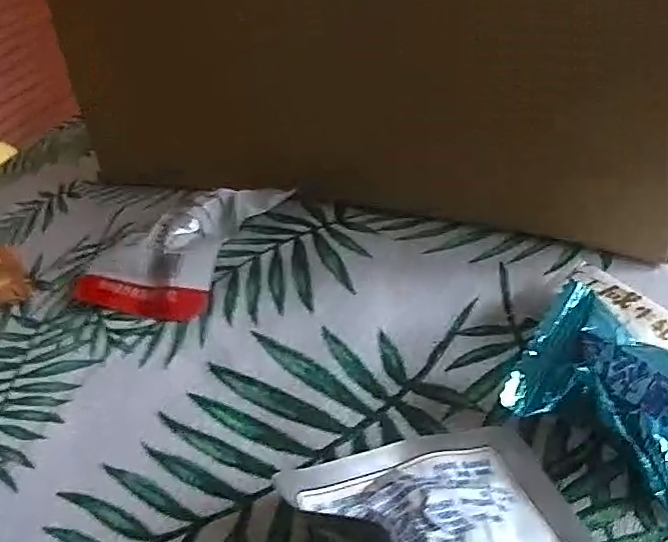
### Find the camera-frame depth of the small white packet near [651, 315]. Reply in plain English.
The small white packet near [651, 315] has a depth from the camera of 147 mm.

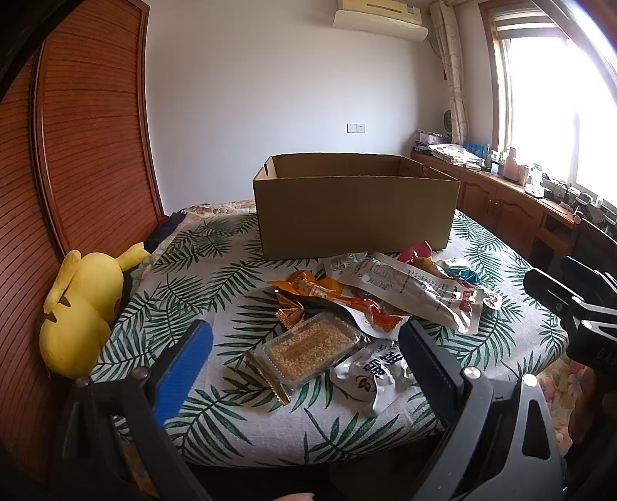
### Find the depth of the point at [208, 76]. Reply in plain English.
The point at [208, 76] has a depth from the camera of 1474 mm.

